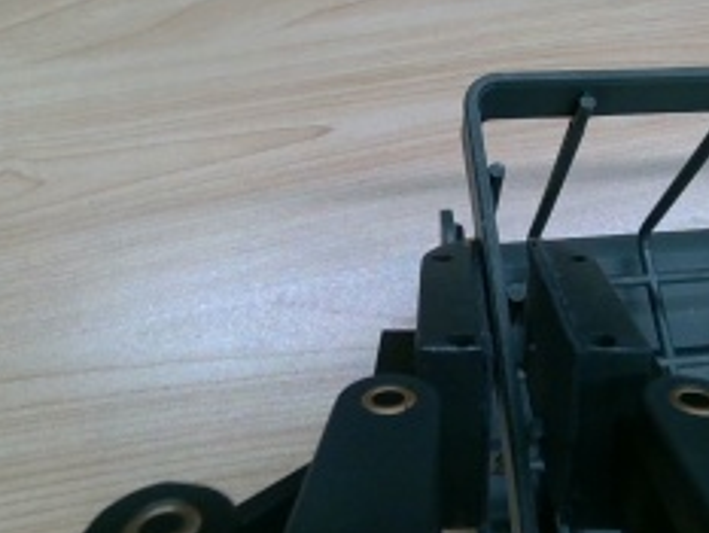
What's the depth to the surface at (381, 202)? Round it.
0.22 m
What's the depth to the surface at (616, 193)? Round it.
0.21 m
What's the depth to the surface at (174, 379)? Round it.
0.20 m
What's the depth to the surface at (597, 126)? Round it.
0.22 m
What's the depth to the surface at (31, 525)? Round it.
0.18 m
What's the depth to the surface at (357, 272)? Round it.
0.21 m
